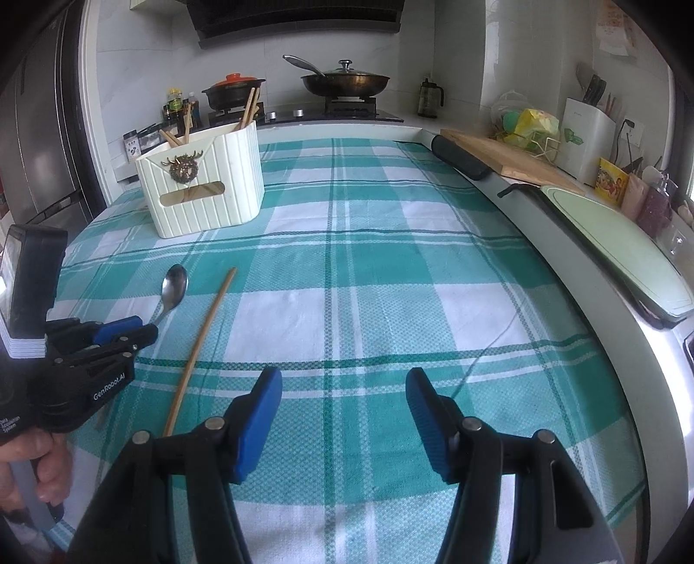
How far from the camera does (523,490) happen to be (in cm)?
5.0

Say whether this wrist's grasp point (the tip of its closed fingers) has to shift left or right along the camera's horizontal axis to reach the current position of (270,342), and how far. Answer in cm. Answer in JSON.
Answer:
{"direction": "left", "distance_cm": 5.7}

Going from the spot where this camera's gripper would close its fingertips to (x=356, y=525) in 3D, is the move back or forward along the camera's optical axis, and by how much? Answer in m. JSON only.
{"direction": "back", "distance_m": 0.022}

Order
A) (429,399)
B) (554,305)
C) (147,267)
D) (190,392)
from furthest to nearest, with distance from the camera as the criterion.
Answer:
(147,267)
(554,305)
(190,392)
(429,399)

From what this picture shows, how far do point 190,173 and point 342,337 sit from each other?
0.267 meters

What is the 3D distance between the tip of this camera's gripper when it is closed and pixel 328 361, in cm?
6.1

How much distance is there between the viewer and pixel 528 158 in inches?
16.76

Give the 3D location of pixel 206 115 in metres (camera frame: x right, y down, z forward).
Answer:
(-0.673, -0.916, 0.955)

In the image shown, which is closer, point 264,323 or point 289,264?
point 264,323

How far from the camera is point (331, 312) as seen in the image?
0.726 feet

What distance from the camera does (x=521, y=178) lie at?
31.8cm

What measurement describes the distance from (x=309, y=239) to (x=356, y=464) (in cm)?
23.6

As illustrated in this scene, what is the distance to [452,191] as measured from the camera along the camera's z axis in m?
0.411

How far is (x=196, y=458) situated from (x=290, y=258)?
0.235 metres

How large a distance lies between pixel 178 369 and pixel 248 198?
0.232 m

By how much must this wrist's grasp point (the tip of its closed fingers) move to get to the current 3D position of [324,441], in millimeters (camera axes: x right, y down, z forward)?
(-12, 50, 17)

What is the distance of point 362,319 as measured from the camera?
0.213 meters

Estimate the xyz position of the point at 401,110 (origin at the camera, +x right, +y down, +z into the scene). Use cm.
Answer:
(28.8, -92.2, 103.2)

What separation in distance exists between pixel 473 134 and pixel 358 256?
31.88 inches

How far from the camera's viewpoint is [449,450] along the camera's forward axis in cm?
6.6

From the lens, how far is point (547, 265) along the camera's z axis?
0.268m

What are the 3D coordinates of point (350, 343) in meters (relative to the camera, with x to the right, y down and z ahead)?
(0.006, 0.032, 0.199)

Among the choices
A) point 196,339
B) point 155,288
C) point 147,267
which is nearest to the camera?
point 196,339

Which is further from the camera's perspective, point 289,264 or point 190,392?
point 289,264

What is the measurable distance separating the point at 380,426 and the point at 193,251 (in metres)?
0.284

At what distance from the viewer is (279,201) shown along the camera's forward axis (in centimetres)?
37.5
